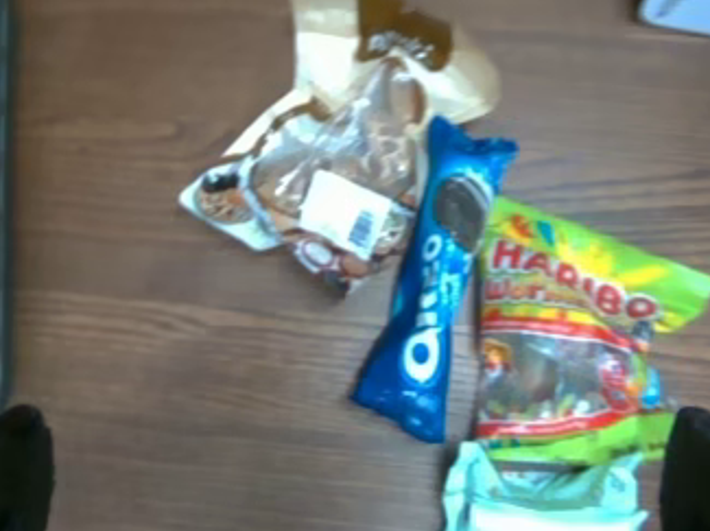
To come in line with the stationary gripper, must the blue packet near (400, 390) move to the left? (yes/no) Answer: Yes.
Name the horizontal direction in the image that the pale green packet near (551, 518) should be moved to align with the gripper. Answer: Left.
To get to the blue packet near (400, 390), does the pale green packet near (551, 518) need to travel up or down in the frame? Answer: Up.
